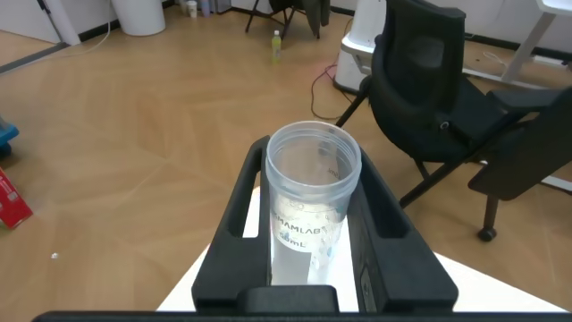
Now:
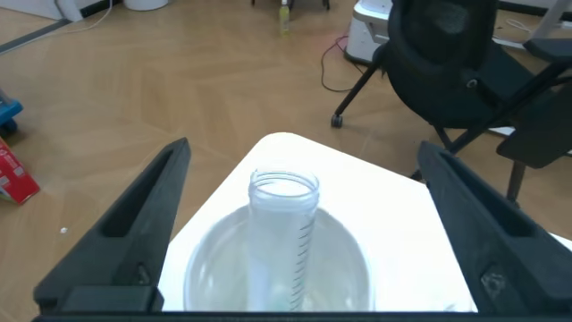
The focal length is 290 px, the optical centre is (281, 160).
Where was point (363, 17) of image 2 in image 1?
[350, 50]
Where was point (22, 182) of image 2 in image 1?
[15, 206]
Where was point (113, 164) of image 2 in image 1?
[107, 188]
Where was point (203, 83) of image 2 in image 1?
[197, 109]
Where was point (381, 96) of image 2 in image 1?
[366, 124]
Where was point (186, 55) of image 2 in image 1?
[181, 81]
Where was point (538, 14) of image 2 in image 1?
[512, 48]
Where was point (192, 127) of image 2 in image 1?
[186, 152]
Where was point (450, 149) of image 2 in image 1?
[429, 182]
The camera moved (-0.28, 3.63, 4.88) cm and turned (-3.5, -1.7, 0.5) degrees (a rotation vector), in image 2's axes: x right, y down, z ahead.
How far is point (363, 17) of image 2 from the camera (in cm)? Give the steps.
In image 1: (350, 50)
Lens distortion: small
Corrected for the turn = (350, 50) rotated by (3.5, 1.7, -0.5) degrees = (360, 28)
Shift in y = 28 - 17 = 11 px
Pixels from centre = 28 - 160 = -132 px
Depth = (focal length * move down - pixels from centre * move ahead) / shift = (290 * 3.63 - (-132) * 4.88) / 11 = (1052.7 - (-644.16)) / 11 = 1696.86 / 11 = 154.3 cm
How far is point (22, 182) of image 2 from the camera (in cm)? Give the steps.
In image 1: (15, 206)
Lens distortion: small
Corrected for the turn = (15, 206) rotated by (3.5, 1.7, -0.5) degrees = (33, 189)
Shift in x = 33 - 22 = 11 px
Pixels from centre = 33 - 281 = -248 px
Depth = (focal length * move right - pixels from centre * move ahead) / shift = (290 * (-0.28) - (-248) * 4.88) / 11 = (-81.2 - (-1210.24)) / 11 = 1129.04 / 11 = 102.6 cm
